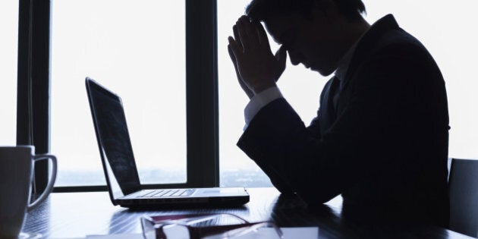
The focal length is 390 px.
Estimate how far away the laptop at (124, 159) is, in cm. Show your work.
Edge pixels: (84, 80), (249, 201)
Real size ≈ 46.0 cm
Size in the image = √((249 - 84)² + (201 - 80)²) = 205 px
Distance from the camera = focal length · real size / size in the image = 390 · 46.0 / 205 = 87.5 cm
